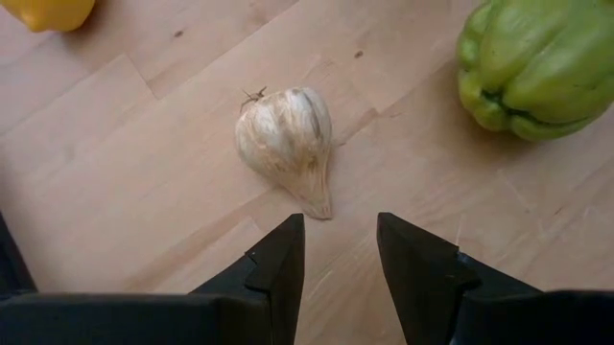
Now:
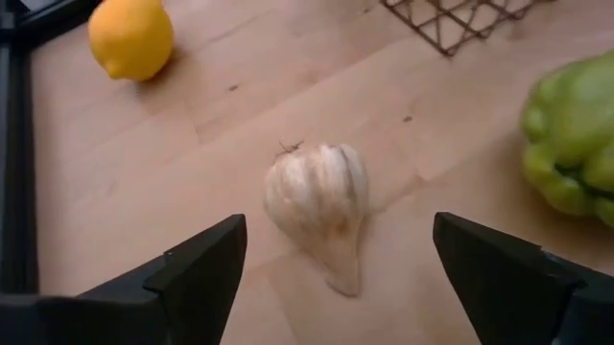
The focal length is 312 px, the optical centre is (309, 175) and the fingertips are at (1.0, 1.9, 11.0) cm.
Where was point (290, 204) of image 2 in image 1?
[265, 149]
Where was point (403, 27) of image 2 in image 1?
out of view
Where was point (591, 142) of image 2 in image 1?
[510, 70]
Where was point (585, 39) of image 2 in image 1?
out of view
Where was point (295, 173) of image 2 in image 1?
[266, 121]
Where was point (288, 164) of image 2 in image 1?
[257, 113]
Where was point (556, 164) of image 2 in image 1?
[483, 90]
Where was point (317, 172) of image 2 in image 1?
[286, 119]
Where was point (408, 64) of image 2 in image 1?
out of view
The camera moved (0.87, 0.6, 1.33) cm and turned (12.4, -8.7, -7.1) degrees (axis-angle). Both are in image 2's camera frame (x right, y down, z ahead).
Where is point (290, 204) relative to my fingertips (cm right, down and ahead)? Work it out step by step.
In image 1: (265, 149)
Lens distortion: small
Without the rotation = (265, 149) rotated by (-12.4, 8.7, 7.1) degrees = (312, 214)
Disparity in x = 312 − 290 = 22 px
Pixels from centre = 312 − 309 = 3 px
Depth = (focal length × move right − pixels from centre × move ahead) / disparity = (312 × 0.87 − 3 × 1.33) / 22 = (271.44 − 3.99) / 22 = 267.45 / 22 = 12.2 cm
Right of the camera = (x − centre x) × depth / focal length = (290 − 309) × 12.2 / 312 = -0.7 cm
Down from the camera = (y − centre y) × depth / focal length = (204 − 175) × 12.2 / 312 = 1.1 cm
From the fingertips = (right, down, depth) − fingertips = (-0.7, 1.1, 12.2) − (1.0, 1.9, 11.0) = (-1.7, -0.8, 1.2) cm
Is that point where the fingertips would close? maybe
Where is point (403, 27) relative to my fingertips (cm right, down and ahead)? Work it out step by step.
In image 1: out of view, so can't triangulate
Depth by eye ≈ 21.0 cm
Right of the camera ≈ 6.4 cm
Down from the camera ≈ -10.1 cm
From the fingertips = (right, down, depth) − fingertips = (6.4, -10.1, 21.0) − (1.0, 1.9, 11.0) = (5.4, -12.0, 10.0) cm
Is that point where the fingertips would close? no
